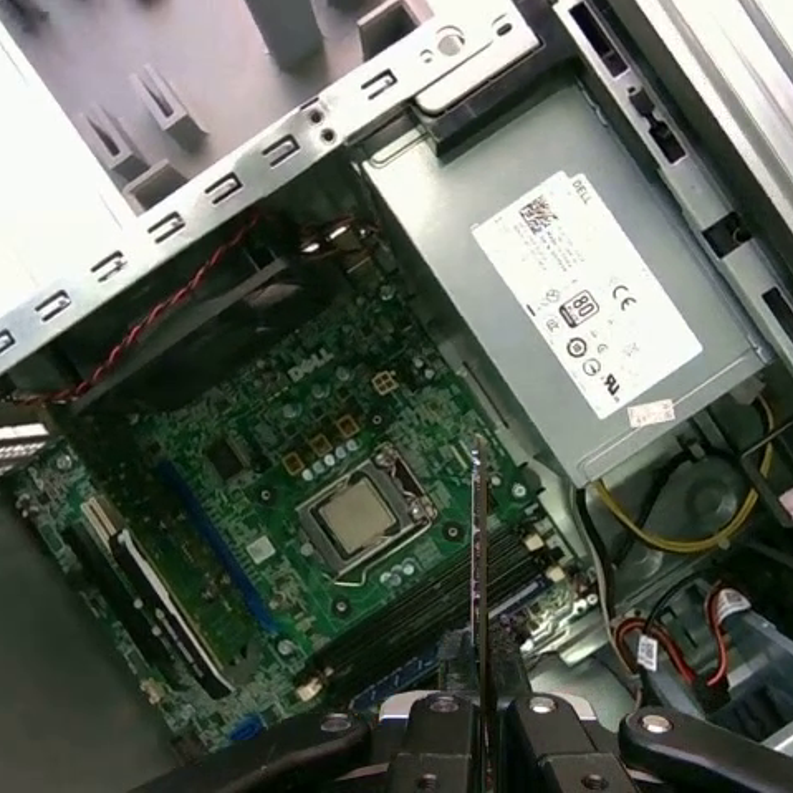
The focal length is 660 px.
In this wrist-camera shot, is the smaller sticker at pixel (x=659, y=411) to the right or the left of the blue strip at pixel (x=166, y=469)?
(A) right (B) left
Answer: A
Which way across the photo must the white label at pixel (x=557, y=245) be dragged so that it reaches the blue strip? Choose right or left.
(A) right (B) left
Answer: B
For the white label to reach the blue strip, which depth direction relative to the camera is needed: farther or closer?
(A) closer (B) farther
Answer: B
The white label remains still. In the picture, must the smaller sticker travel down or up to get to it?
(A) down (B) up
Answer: B
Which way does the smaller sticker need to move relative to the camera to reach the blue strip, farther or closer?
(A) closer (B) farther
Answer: B
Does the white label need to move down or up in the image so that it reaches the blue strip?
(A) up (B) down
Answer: B
